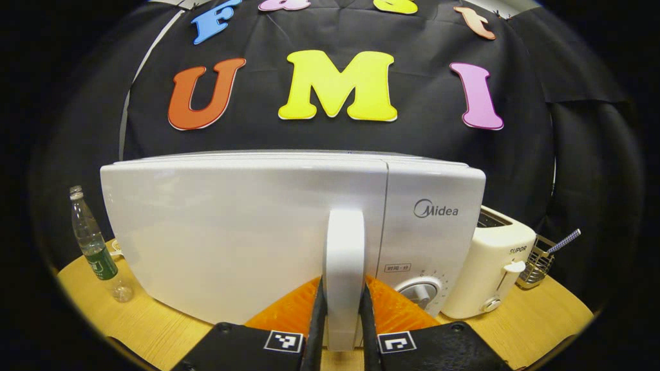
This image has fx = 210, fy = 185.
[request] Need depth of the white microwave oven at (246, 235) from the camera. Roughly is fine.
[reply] ~13 cm.
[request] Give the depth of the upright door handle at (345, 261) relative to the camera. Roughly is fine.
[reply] ~10 cm.
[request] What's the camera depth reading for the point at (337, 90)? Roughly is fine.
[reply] ~54 cm.
